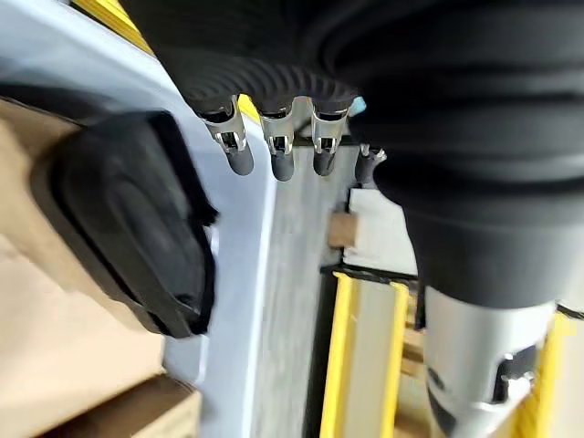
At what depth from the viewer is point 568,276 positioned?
2.33 inches

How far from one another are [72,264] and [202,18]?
0.914 ft

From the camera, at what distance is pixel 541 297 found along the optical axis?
60 mm

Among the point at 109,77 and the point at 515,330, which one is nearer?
the point at 515,330

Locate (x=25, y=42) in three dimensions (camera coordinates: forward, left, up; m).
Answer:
(0.165, 0.160, 0.113)

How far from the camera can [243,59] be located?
0.241 feet

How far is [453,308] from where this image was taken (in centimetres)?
7.0

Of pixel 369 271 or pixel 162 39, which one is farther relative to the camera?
pixel 369 271

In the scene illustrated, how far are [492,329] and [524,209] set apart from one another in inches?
1.21

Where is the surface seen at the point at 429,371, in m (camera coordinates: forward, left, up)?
(0.085, -0.039, -0.041)

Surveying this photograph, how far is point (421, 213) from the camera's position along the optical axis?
63mm

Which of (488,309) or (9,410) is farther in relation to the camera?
(9,410)

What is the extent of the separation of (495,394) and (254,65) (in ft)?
0.346

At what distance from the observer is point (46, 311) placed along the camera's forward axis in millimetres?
247

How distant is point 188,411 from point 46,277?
231 mm

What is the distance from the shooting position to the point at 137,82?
224mm

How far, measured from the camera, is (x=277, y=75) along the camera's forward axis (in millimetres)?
79
